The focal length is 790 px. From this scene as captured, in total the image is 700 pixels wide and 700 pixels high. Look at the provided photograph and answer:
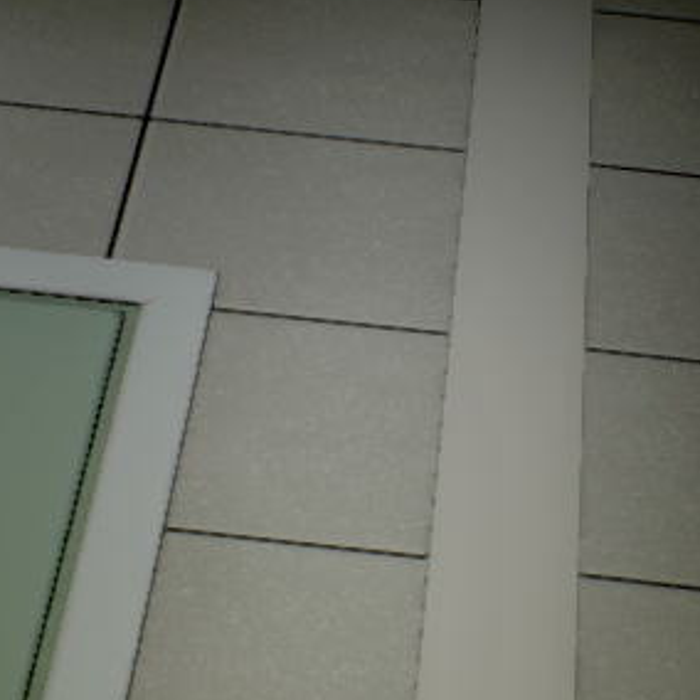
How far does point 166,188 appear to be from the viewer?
191 centimetres

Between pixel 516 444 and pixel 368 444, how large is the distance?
0.31 m

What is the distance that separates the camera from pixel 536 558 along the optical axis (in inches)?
60.2

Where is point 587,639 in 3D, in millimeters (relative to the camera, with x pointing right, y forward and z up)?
(467, 1498, -563)

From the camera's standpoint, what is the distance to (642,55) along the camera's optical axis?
2.01m

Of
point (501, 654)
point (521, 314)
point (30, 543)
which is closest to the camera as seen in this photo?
point (501, 654)

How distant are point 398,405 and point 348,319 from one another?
0.75 ft

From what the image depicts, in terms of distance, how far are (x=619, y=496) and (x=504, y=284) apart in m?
0.52

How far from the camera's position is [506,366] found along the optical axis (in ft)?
5.51

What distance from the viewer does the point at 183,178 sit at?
1919mm

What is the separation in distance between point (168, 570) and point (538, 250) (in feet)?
3.44

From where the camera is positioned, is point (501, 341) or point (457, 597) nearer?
point (457, 597)

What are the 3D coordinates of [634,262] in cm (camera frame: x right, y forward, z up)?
(67, 179, 20)

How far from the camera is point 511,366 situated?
168 centimetres

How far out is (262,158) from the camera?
193cm

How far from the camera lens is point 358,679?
149 centimetres

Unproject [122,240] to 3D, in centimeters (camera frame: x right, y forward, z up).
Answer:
(-52, 186, 25)

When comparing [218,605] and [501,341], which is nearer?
[218,605]

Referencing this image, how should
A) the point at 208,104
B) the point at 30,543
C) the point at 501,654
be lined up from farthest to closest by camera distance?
the point at 208,104, the point at 30,543, the point at 501,654

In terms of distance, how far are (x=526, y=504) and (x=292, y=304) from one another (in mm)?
672

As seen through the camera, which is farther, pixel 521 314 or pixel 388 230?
pixel 388 230

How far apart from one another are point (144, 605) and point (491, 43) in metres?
1.55

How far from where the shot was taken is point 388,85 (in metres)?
2.00
